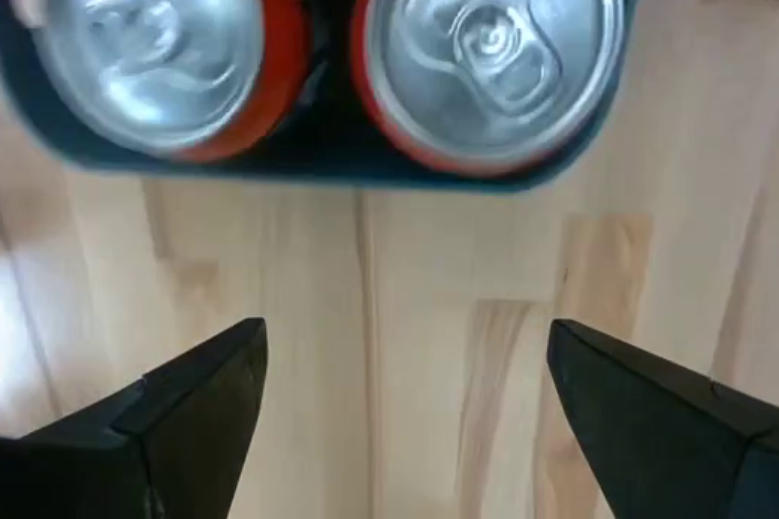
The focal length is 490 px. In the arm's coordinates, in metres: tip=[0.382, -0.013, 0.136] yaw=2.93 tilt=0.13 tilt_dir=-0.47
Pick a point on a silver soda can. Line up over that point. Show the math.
Silver soda can: pixel (174, 54)
Where the gripper would land: (422, 205)
Error right in the picture ≈ -0.057 m
Error up in the picture ≈ 0.061 m
Picture right, in the arm's axes = (cos(yaw), sin(yaw)) = (cos(2.93), sin(2.93)) = (-0.978, 0.210)
Picture up, in the arm's axes = (-sin(yaw), cos(yaw)) = (-0.210, -0.978)
Move = error right × picture right + error up × picture up = -0.057 × (-0.978, 0.210) + 0.061 × (-0.210, -0.978) = (0.043, -0.072) m
Goal = tip + move = (0.382, -0.013) + (0.043, -0.072) = (0.425, -0.085) m
Length of the move = √(0.043² + (-0.072)²) = 0.084 m
Lined up before the move (within 0.02 m)? 0.084 ≥ 0.02, so no
